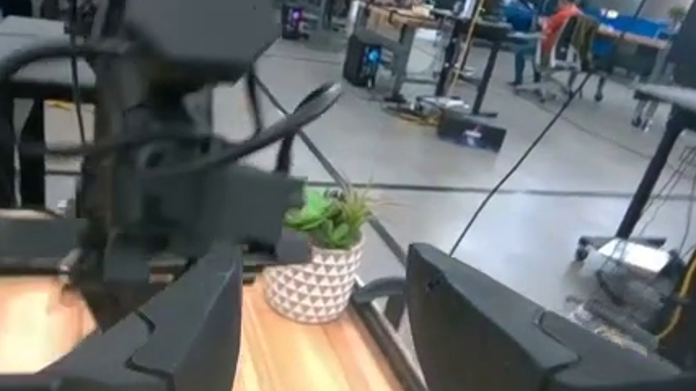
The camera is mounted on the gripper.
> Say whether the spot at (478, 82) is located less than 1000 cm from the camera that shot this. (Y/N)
Y
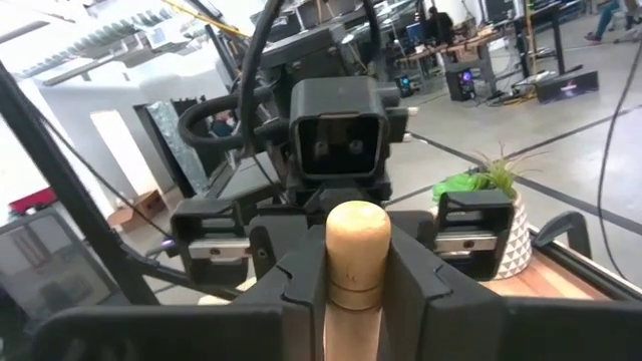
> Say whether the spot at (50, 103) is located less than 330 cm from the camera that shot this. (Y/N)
N
